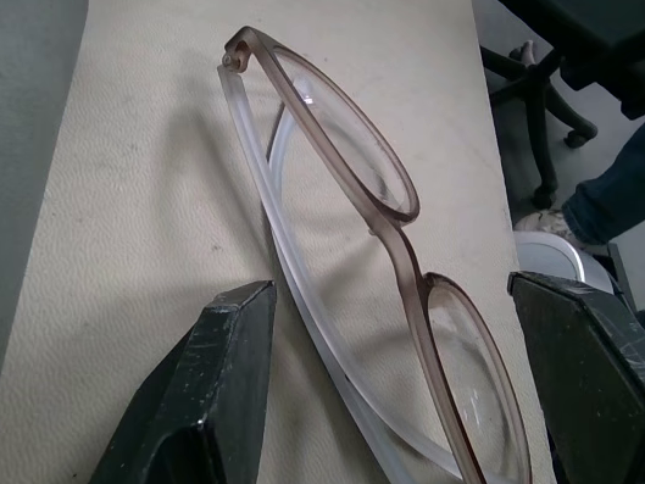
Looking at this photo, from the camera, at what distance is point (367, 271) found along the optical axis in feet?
0.406

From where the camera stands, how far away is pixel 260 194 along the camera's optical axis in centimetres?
12.2

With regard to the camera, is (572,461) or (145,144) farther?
(145,144)

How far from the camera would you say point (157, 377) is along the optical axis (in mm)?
74

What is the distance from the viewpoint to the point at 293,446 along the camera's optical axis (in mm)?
97

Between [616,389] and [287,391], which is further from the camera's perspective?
[287,391]

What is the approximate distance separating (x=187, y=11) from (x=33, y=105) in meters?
0.062

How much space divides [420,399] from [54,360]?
0.253 ft

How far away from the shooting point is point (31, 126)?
0.306 ft

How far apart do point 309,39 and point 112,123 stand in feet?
0.229

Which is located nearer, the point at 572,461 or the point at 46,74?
the point at 572,461

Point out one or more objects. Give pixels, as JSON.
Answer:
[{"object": "glasses", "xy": [401, 255]}]

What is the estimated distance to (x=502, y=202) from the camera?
5.94 inches

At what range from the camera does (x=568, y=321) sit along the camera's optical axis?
79 mm

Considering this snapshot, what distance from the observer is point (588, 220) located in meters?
0.963

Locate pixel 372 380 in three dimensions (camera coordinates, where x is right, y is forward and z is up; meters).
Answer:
(0.011, 0.110, -0.032)

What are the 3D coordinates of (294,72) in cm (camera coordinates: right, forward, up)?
(-0.8, 13.6, 4.8)

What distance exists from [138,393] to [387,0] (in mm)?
164
